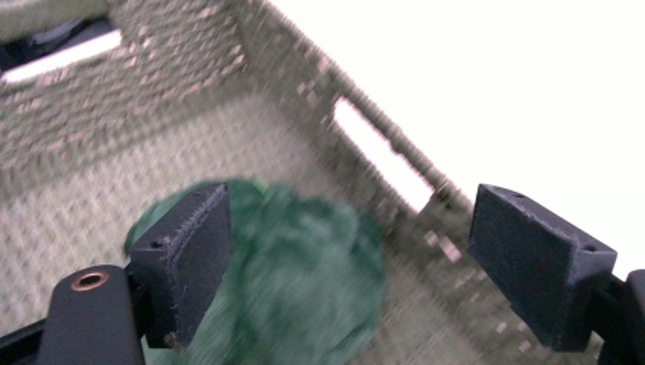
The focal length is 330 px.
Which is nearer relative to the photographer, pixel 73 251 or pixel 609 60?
pixel 73 251

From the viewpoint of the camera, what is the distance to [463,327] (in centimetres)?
21.3

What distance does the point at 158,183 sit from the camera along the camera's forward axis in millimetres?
267

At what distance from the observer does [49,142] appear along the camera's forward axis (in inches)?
10.70

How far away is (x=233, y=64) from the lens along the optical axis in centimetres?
31.3

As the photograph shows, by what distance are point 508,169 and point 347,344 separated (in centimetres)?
20.3

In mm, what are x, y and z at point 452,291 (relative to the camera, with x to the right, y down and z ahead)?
(78, 66, 199)

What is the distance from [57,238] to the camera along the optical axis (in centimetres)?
24.5

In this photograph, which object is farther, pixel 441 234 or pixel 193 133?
pixel 193 133

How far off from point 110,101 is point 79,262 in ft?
0.432

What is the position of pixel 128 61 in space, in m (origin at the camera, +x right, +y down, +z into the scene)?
(-0.154, -0.096, 0.261)

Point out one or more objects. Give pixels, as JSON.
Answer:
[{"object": "crumpled dark green cloth", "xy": [305, 274]}]

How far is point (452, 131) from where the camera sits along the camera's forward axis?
302mm

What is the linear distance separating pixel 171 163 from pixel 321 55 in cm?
16.7

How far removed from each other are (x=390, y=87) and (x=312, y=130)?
0.117 meters

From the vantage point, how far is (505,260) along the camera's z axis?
0.085m

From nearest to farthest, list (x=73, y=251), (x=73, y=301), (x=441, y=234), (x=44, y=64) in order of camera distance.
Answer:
(x=73, y=301)
(x=441, y=234)
(x=73, y=251)
(x=44, y=64)

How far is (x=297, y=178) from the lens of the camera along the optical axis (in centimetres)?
26.8
